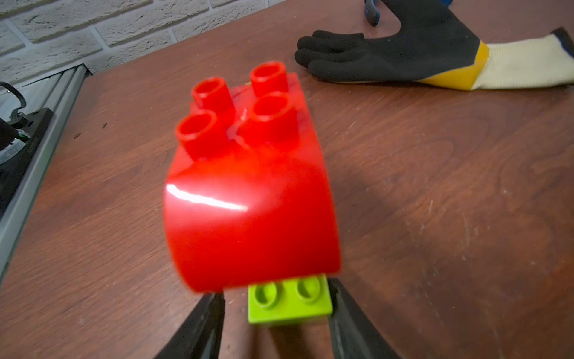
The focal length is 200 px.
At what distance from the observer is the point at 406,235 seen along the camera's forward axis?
0.114 metres

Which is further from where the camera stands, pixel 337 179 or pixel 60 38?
pixel 60 38

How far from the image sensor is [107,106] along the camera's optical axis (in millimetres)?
301

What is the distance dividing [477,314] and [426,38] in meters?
0.233

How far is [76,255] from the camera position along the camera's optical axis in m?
0.150

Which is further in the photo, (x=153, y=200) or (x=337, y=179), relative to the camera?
(x=153, y=200)

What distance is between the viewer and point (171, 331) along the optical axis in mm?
108

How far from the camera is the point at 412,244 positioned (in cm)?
11.1

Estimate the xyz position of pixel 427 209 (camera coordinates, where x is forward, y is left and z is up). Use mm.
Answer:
(121, -90, -19)

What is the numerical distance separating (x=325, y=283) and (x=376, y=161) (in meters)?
0.098

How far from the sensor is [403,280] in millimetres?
102

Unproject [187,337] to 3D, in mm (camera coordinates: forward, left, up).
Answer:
(64, 28, -48)

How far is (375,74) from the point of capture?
0.634 ft

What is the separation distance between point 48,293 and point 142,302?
0.076 meters

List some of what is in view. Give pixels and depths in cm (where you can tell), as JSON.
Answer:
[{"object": "lime green brick", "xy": [288, 300]}, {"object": "curved red brick", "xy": [248, 202]}, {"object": "black glove", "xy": [404, 56], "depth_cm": 19.7}]

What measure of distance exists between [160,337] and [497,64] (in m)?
0.312

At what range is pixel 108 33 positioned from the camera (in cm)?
45.0

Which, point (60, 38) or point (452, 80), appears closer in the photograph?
point (452, 80)
